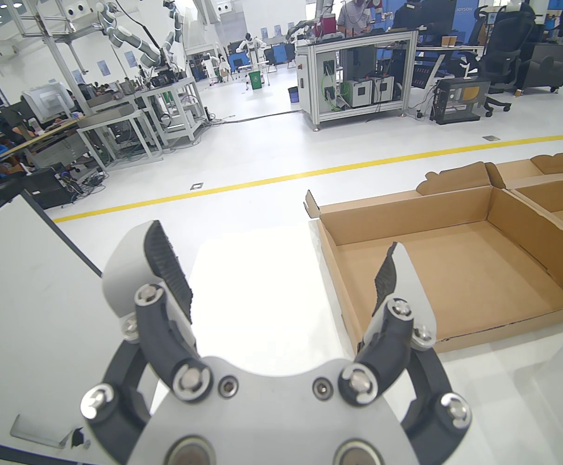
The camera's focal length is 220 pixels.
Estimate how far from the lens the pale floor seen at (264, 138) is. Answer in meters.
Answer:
2.93 m
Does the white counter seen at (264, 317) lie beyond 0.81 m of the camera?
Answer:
no
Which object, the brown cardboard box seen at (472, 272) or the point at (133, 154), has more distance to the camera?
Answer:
the point at (133, 154)
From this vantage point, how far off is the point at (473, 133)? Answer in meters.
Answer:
2.20 m
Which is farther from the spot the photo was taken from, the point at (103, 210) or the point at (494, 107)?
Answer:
the point at (494, 107)
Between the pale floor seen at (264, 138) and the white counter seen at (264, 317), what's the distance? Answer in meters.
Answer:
2.95 m
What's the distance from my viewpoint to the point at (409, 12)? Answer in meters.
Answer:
2.37 m
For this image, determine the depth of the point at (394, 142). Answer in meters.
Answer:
2.26 m
